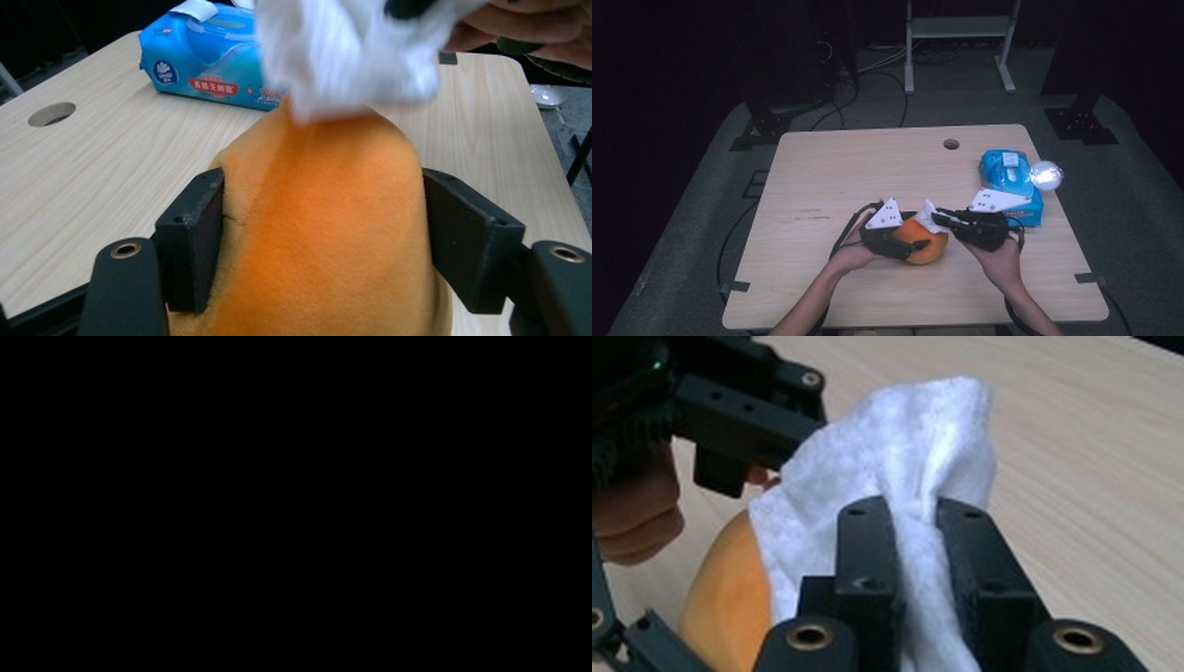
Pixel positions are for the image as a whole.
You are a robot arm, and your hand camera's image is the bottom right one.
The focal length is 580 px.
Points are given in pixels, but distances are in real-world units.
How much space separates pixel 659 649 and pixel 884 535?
7.2 centimetres

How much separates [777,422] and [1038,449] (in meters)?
0.272

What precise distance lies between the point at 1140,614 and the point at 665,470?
234mm

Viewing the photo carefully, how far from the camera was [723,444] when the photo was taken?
6.93 inches

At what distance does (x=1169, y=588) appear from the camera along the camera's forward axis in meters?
0.309

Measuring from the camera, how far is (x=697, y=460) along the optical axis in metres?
0.195

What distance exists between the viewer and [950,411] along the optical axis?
0.135 m

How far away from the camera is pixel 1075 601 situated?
30.2cm

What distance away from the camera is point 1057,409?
0.447 m

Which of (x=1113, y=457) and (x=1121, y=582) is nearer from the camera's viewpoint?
(x=1121, y=582)

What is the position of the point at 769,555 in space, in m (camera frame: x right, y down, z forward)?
(-0.022, 0.009, 0.104)

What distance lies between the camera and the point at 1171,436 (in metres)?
0.418

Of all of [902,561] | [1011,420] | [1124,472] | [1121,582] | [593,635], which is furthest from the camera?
[1011,420]

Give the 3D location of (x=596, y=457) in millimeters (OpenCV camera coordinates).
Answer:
(-78, -12, 150)

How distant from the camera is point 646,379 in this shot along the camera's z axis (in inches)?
6.13

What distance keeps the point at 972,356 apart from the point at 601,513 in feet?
1.307

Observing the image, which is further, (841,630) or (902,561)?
(902,561)
